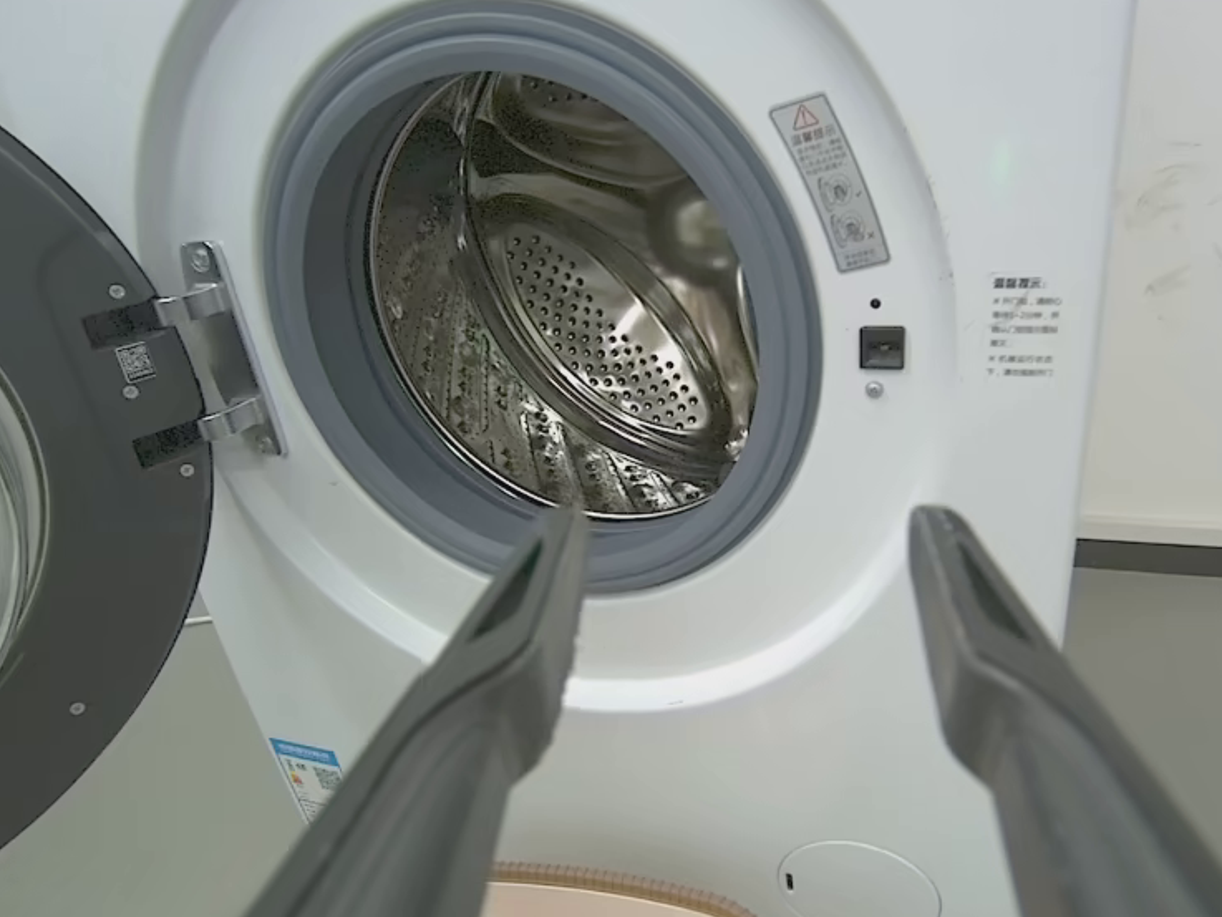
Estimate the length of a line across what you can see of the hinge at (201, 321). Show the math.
Actual size ≈ 11.6 cm
Endpoints: (181, 257), (238, 437)
Apparent size = √((238 - 181)² + (437 - 257)²) = 189 px
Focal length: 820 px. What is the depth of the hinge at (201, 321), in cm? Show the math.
Distance from the camera = focal length · actual size / apparent size = 820 · 11.6 / 189 = 50.3 cm
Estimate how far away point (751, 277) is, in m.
0.411
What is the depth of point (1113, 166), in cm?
33.1
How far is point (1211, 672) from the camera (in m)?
0.876
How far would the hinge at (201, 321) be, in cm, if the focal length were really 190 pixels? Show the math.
Distance from the camera = focal length · actual size / apparent size = 190 · 11.6 / 189 = 11.7 cm
